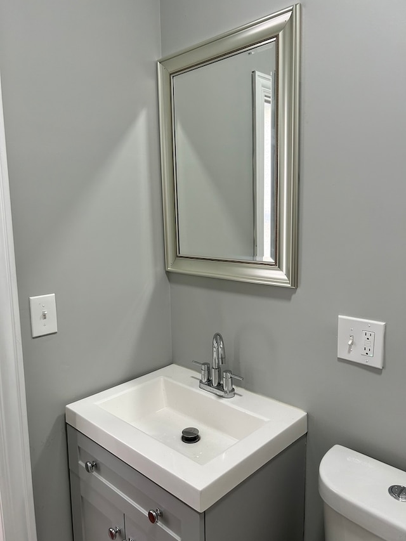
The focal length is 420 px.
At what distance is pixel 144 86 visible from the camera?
55.5 inches

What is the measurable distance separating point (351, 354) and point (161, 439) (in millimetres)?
616

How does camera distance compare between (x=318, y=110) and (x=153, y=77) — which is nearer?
(x=318, y=110)

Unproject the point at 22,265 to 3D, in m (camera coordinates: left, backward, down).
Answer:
(0.49, -1.16, -0.01)

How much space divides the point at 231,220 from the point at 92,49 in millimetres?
655

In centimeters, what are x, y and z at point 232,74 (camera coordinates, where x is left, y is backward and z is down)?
(-9, -125, -58)

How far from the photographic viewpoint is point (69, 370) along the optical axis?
50.9 inches

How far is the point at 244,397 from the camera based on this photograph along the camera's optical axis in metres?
1.29

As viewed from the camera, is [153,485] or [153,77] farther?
[153,77]

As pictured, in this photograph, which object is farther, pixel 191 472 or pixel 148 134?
pixel 148 134

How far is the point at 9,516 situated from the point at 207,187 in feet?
3.60

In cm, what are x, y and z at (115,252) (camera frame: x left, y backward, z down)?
(28, -138, -6)

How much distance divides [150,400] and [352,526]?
727mm

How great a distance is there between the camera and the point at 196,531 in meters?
0.91

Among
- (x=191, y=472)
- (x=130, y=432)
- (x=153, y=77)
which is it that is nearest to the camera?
(x=191, y=472)

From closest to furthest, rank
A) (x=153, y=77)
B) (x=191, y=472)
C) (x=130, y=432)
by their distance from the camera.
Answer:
1. (x=191, y=472)
2. (x=130, y=432)
3. (x=153, y=77)

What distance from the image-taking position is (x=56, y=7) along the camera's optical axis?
1.17 meters

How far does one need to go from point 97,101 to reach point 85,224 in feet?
1.24

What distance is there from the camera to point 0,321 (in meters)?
1.08

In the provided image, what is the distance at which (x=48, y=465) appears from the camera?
49.9 inches

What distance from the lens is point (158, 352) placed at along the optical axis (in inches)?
60.9

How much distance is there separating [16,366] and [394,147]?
1.08 metres

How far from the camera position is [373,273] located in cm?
102
